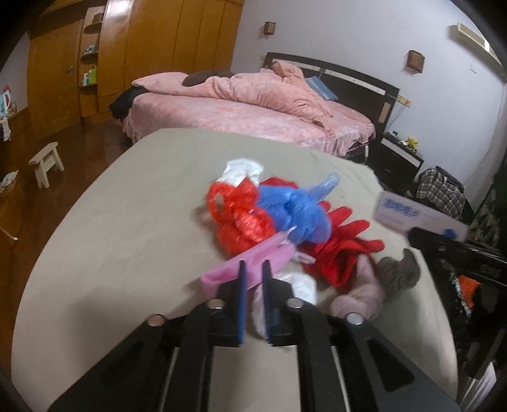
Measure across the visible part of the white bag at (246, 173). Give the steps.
Actual size ≈ 4.7 cm
Edge pixels: (225, 168), (260, 177)
Size in pixels = sqrt((260 - 225)^2 + (177 - 168)^2) = 36 px
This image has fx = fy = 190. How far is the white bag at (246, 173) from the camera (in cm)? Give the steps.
Distance = focal length * actual size / size in pixels = 190 * 4.7 / 36 = 24.8 cm
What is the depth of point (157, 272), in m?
0.163
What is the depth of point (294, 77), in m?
1.264
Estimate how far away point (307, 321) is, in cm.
6.3
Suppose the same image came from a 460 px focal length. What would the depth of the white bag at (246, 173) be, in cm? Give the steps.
Distance = focal length * actual size / size in pixels = 460 * 4.7 / 36 = 60.1 cm
